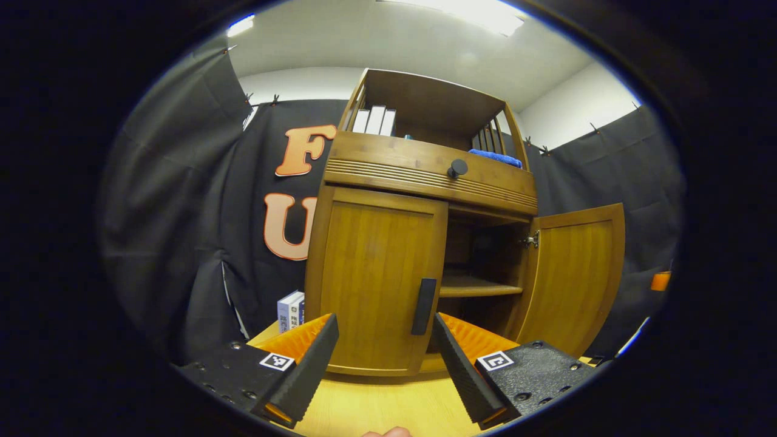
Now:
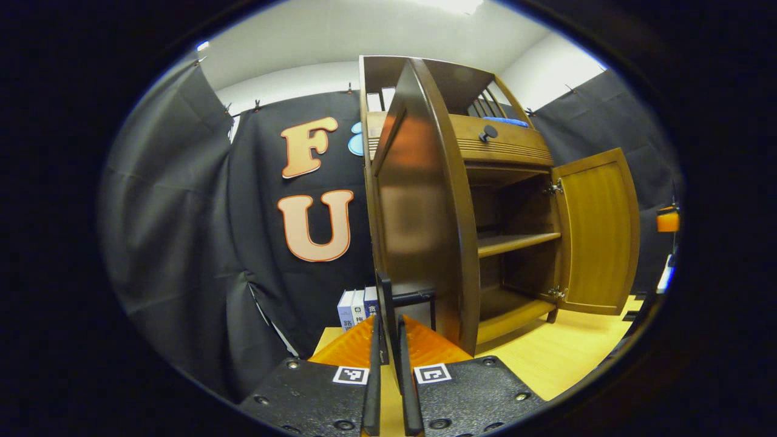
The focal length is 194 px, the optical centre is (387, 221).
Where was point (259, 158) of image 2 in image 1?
[262, 150]
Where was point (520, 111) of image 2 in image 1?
[521, 148]
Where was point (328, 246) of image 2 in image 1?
[297, 246]
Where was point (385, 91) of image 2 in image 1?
[374, 110]
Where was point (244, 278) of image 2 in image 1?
[219, 256]
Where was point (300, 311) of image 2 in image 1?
[261, 298]
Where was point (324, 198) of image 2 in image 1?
[305, 202]
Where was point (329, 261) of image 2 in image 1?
[295, 260]
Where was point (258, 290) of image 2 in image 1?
[229, 270]
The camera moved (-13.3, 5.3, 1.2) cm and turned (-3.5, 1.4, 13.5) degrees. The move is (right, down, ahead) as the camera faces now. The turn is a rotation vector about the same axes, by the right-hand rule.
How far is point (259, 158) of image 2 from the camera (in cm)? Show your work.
In image 1: (262, 150)
Lens distortion: too large to triangulate
Estimated depth ~ 74.2 cm
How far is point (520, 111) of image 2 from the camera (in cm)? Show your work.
In image 1: (521, 148)
Lens distortion: too large to triangulate
Estimated depth ~ 47.3 cm
